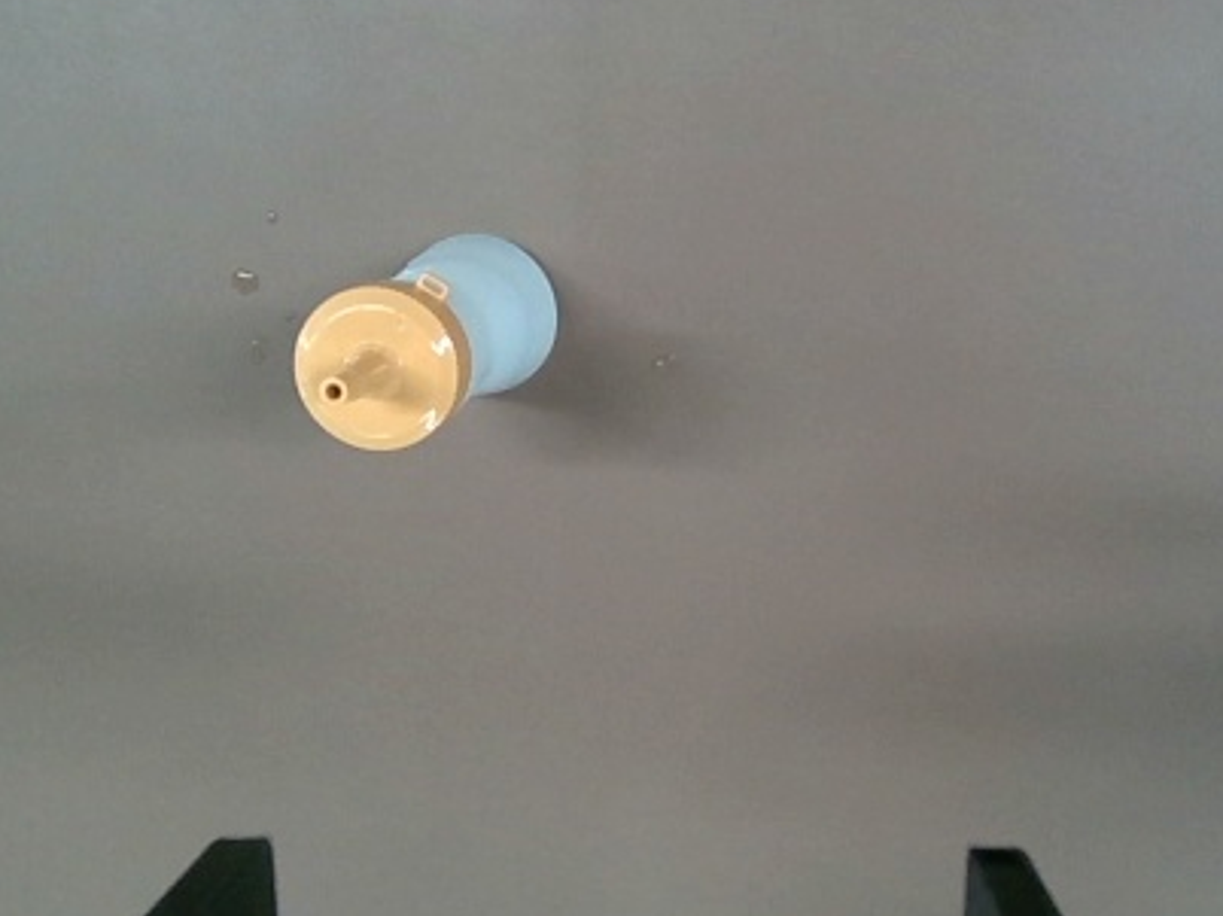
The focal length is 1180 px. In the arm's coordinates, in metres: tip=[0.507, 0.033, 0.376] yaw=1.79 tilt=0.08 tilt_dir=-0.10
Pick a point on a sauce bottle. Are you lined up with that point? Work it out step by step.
Sauce bottle: pixel (421, 339)
Where the gripper would land: (696, 414)
Offset right in the image: about -0.082 m
Offset up in the image: about 0.052 m
Image right, in the arm's axes = (cos(yaw), sin(yaw)) = (cos(1.79), sin(1.79)) = (-0.217, 0.976)
Image up, in the arm's axes = (-sin(yaw), cos(yaw)) = (-0.976, -0.217)
Move = offset right * image right + offset up * image up = -0.082 * (-0.217, 0.976) + 0.052 * (-0.976, -0.217) = (-0.033, -0.091) m
Target = tip + move = (0.507, 0.033) + (-0.033, -0.091) = (0.474, -0.058) m
Length of the move = sqrt((-0.033)^2 + (-0.091)^2) = 0.097 m
Lined up (within 0.02 m)? 0.097 >= 0.02, so no
